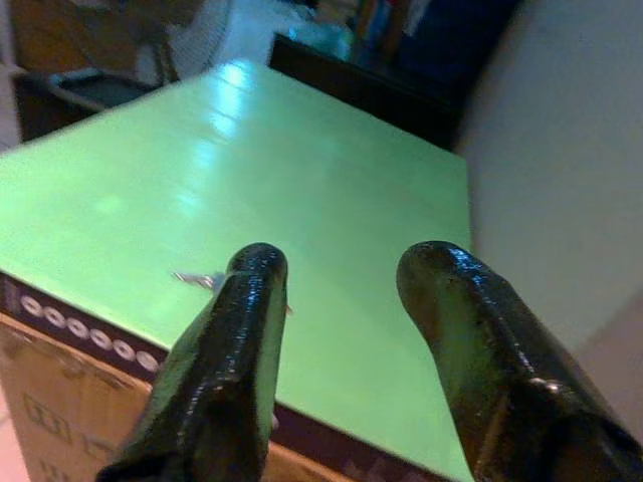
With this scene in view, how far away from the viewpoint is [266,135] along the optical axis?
1.799 ft

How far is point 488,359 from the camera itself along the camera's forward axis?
66 millimetres

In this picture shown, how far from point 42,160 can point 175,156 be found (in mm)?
119

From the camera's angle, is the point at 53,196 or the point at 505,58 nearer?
the point at 53,196

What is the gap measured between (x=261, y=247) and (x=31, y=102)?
3.685 ft

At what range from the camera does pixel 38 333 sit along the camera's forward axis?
297 millimetres

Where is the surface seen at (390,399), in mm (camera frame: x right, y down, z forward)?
(48, 116, 289)

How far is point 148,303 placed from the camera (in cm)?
28.8

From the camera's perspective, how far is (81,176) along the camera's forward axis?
367 mm

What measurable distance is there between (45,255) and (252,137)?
0.30m

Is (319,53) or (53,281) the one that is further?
(319,53)

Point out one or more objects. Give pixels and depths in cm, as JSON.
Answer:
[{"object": "keys", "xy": [202, 279], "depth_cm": 31.9}]

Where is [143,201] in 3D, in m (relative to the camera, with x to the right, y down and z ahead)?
(-0.160, -0.031, 0.367)

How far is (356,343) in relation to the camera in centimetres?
31.8

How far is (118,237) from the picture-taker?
12.79 inches

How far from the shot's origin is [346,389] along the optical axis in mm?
285

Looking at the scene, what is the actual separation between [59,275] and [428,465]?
0.906 ft
